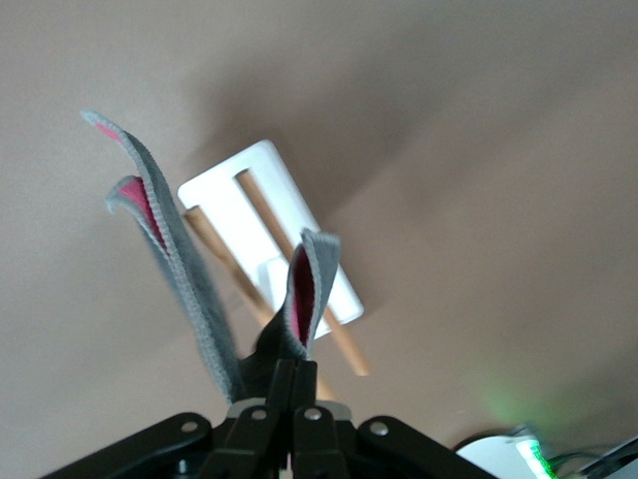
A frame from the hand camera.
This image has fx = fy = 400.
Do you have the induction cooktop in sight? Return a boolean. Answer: False
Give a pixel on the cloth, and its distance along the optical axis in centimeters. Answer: (185, 275), 16.6 centimetres
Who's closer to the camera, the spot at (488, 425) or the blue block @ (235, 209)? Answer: No blue block in this image
